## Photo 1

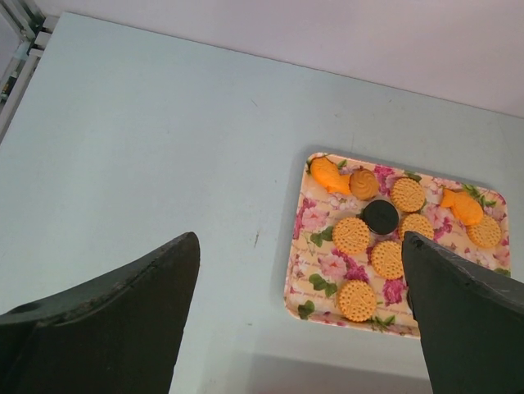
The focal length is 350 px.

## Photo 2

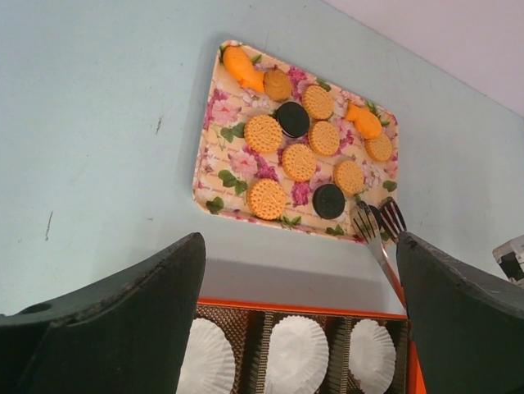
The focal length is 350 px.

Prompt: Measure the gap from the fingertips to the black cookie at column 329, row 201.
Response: Something like 31.2 cm.

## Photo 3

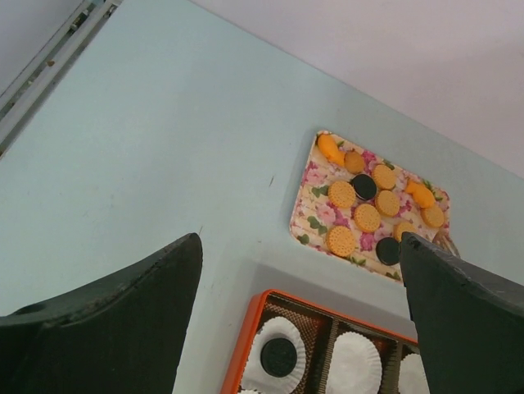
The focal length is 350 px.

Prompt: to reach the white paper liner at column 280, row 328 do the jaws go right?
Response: no

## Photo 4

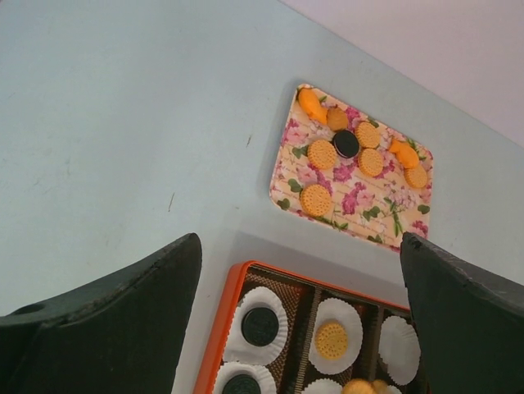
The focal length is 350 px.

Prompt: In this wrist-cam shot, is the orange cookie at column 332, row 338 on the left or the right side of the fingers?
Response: I'd say right.

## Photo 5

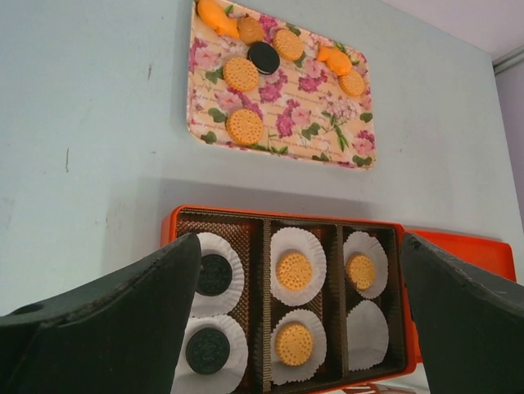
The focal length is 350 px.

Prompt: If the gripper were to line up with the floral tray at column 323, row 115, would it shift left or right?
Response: Hmm, right.

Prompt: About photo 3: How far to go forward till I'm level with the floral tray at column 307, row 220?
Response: Close to 23.8 cm.

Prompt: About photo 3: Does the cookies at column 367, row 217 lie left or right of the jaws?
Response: I'd say right.

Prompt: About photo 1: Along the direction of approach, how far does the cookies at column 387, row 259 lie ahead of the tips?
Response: 14.0 cm.

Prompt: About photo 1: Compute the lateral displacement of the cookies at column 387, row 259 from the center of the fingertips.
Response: Maybe 10.5 cm to the right.

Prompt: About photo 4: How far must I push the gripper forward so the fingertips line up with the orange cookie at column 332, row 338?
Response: Approx. 7.6 cm.

